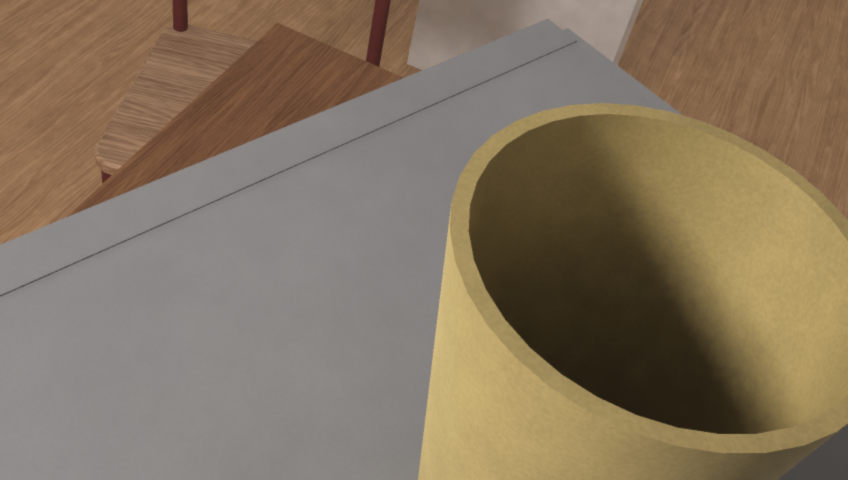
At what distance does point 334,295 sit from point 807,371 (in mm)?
136

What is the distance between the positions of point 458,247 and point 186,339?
0.410 ft

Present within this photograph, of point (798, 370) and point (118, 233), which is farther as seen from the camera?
point (118, 233)

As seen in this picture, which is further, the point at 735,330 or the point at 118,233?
the point at 118,233

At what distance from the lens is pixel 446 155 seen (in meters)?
0.318

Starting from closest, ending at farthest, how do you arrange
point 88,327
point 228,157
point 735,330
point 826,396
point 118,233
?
1. point 826,396
2. point 735,330
3. point 88,327
4. point 118,233
5. point 228,157

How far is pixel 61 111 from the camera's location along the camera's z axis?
2.358 m

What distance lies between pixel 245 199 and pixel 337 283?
40mm

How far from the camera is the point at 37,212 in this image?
2138mm

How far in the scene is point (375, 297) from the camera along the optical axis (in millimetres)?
274

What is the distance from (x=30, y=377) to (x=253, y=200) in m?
0.082

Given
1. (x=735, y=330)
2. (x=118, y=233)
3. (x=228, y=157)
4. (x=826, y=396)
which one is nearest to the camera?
(x=826, y=396)

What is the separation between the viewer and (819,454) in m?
0.264

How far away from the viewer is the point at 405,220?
11.63 inches

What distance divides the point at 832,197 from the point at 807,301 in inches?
105.15

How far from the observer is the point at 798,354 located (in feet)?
0.576

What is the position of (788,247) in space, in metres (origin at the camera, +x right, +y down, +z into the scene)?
(0.066, 0.001, 0.179)

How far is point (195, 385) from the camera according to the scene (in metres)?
0.245

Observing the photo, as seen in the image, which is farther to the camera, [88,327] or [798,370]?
[88,327]

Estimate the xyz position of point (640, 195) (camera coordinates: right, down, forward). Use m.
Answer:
(0.042, -0.009, 0.192)

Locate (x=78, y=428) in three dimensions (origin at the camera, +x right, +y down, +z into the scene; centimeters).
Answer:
(-8.1, 4.4, 23.2)

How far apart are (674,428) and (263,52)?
1216 millimetres

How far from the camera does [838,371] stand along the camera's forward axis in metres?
0.160
